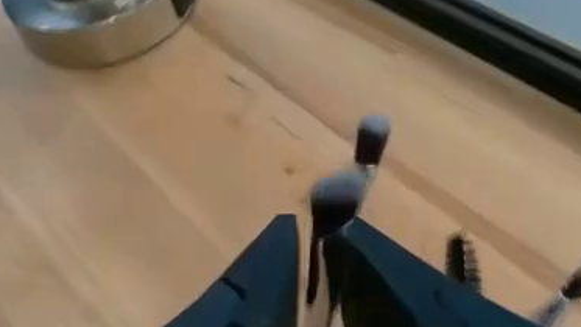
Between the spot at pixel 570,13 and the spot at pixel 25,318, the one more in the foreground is the spot at pixel 25,318.
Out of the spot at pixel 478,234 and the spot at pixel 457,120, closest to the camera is the spot at pixel 478,234.
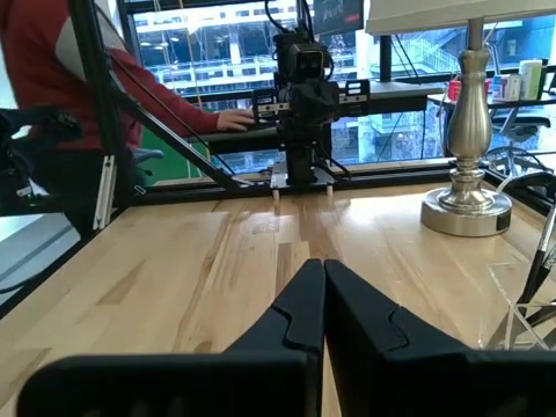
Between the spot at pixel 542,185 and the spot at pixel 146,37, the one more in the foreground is the spot at pixel 542,185.
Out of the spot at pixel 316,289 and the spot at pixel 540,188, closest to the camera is the spot at pixel 316,289.
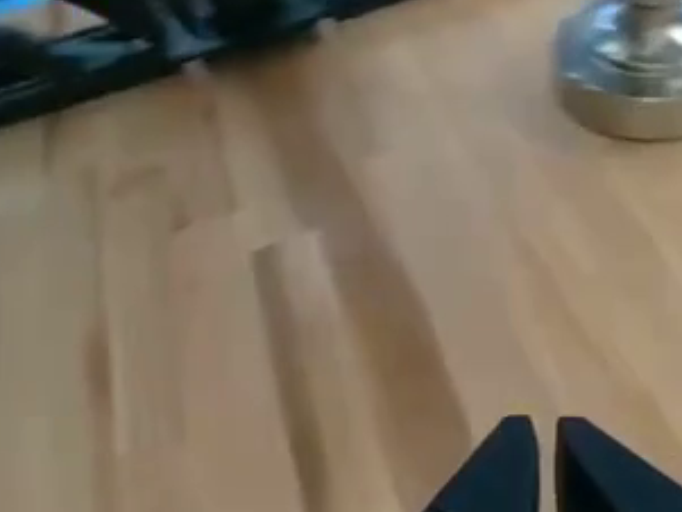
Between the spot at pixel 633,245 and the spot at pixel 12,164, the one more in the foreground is the spot at pixel 633,245.
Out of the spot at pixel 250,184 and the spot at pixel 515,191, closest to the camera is the spot at pixel 515,191.
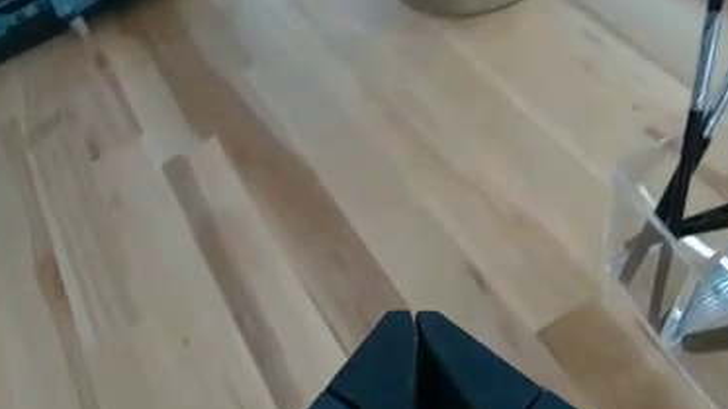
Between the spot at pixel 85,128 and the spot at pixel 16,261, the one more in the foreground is the spot at pixel 16,261.
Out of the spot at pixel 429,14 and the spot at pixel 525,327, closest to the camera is the spot at pixel 525,327.
